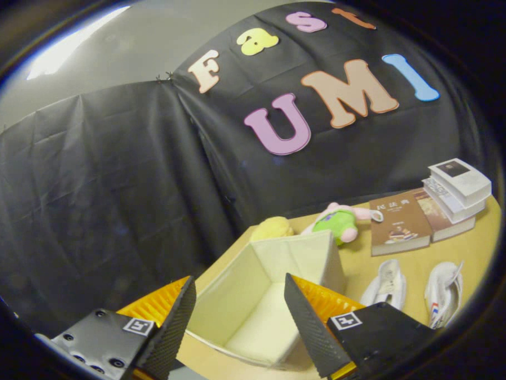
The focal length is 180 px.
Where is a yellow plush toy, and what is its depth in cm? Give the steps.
Location: (271, 227)
Opposite edges: (253, 230), (290, 225)
Size in pixels = √((290 − 253)² + (230 − 225)²) = 37 px
Physical size ≈ 13.2 cm
Depth = focal length × physical size ÷ size in pixels = 180 × 13.2 ÷ 37 = 64.2 cm
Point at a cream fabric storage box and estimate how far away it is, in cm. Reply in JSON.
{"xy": [308, 253], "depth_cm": 32.4}
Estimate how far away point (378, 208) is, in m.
0.46
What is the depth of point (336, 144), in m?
0.69
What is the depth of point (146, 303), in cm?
8.6
